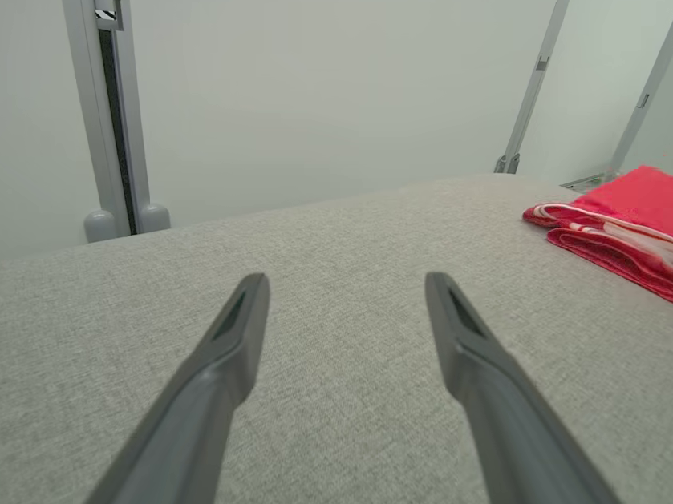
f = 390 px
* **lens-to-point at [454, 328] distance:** 8.2 cm
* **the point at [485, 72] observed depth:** 87.1 cm
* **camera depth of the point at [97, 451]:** 13.3 cm
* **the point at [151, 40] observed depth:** 48.4 cm
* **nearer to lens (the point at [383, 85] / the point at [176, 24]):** The point at [176, 24]
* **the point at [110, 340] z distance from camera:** 17.8 cm
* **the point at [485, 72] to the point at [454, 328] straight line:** 94.9 cm
